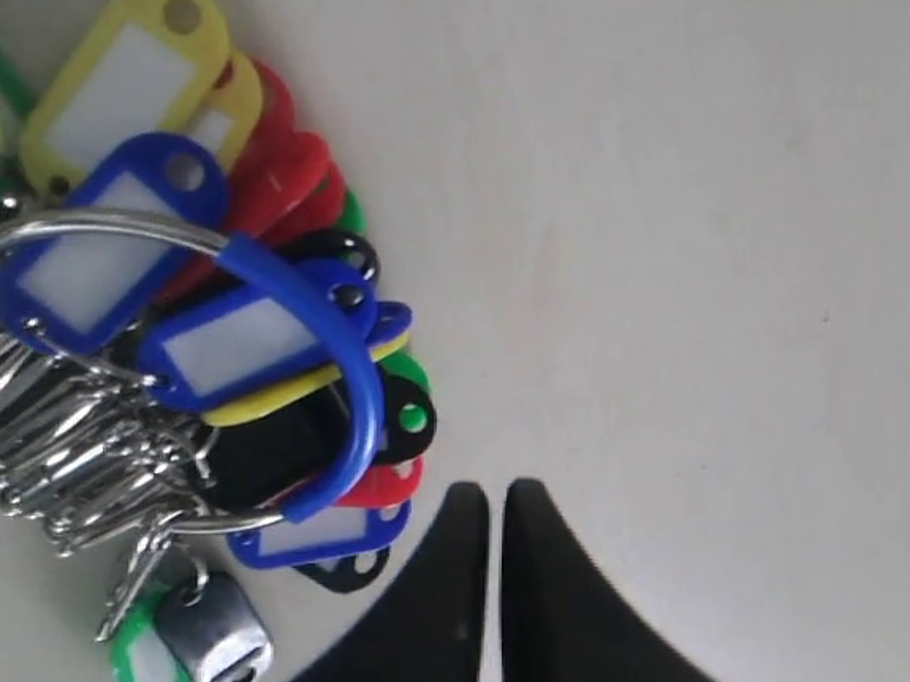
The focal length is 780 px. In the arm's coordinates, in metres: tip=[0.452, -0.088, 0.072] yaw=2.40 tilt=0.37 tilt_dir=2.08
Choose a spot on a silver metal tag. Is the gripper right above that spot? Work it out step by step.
Silver metal tag: pixel (214, 640)
Spot straight below the gripper: (405, 361)
Gap right in the picture ≈ -0.048 m
Gap up in the picture ≈ -0.074 m
Picture right, in the arm's axes = (cos(yaw), sin(yaw)) = (cos(2.40), sin(2.40)) = (-0.737, 0.675)
Picture up, in the arm's axes = (-sin(yaw), cos(yaw)) = (-0.675, -0.737)
Move = gap right · picture right + gap up · picture up = -0.048 · (-0.737, 0.675) + (-0.074) · (-0.675, -0.737) = (0.085, 0.022) m
Target = tip + move = (0.452, -0.088) + (0.085, 0.022) = (0.537, -0.066) m
Length of the move = √(0.085² + 0.022²) = 0.088 m
Lined up (within 0.02 m)? 0.088 ≥ 0.02, so no
